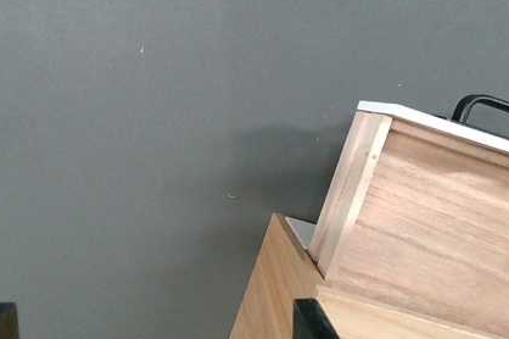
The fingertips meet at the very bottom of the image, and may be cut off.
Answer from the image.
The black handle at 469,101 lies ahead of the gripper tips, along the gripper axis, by 254 mm.
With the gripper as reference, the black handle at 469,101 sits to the right.
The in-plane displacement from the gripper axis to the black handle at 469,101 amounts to 256 mm to the right and 85 mm up.
